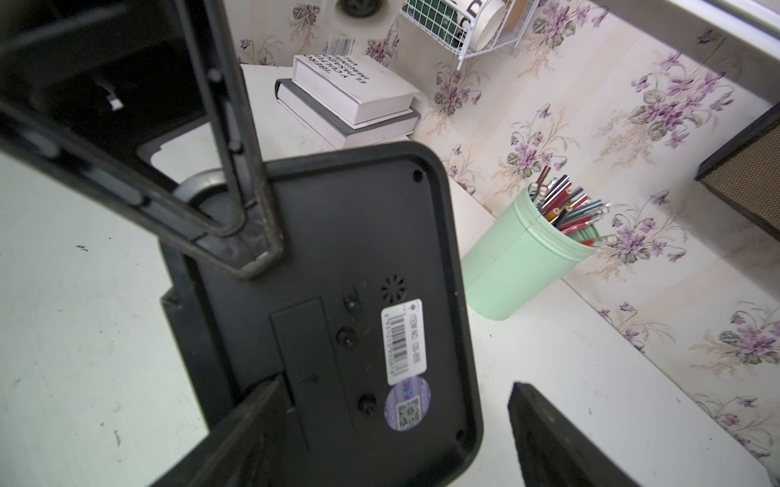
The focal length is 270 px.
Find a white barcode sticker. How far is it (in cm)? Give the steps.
Location: (404, 360)
Edges: (400, 303), (408, 377)
Apparent size = sqrt((408 - 400)**2 + (377 - 303)**2) = 74 px
Real size ~ 2.7 cm
Distance from the camera = focal length * real size / apparent size = 270 * 2.7 / 74 = 9.9 cm
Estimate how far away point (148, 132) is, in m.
0.107
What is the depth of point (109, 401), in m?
0.193
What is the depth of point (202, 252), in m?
0.072
